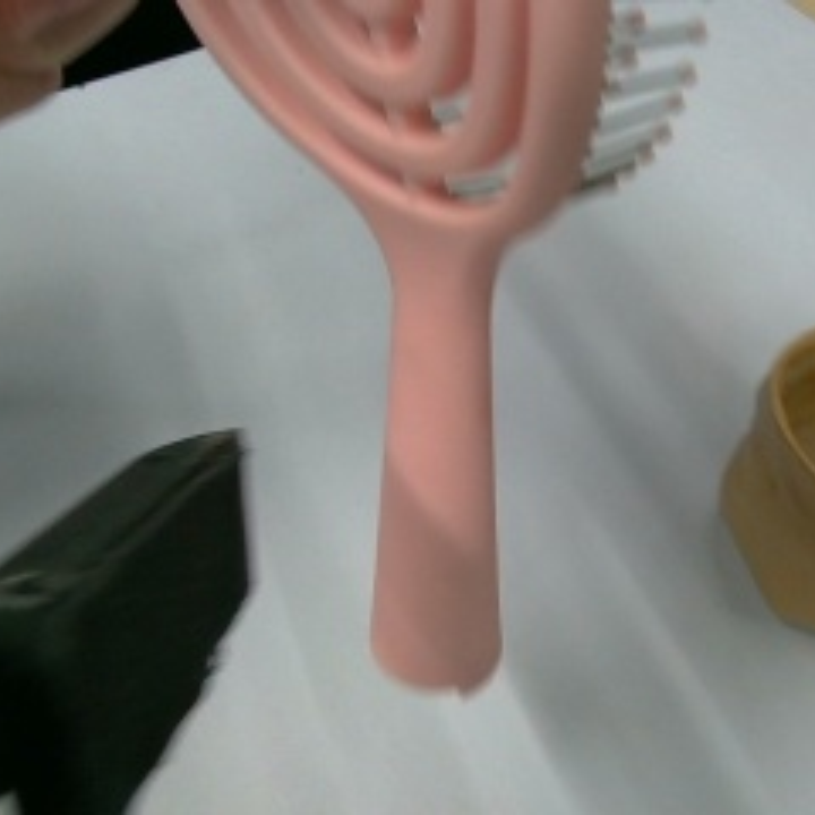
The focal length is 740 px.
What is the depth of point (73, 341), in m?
0.31
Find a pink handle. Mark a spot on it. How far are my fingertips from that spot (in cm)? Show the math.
Where the fingertips would meet: at (559, 450), depth ≈ 11.2 cm
Pink handle: at (436, 589), depth ≈ 15.0 cm
Forward = object depth − fingertip depth = 15.0 − 11.2 = 3.8 cm
Right of the fingertips ≈ -2.2 cm
Down from the fingertips ≈ 3.0 cm
Distance = √(forward² + right² + down²) = √(3.8² + (-2.2)² + 3.0²) = 5.3 cm
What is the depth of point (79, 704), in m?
0.06
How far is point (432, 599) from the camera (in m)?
0.15
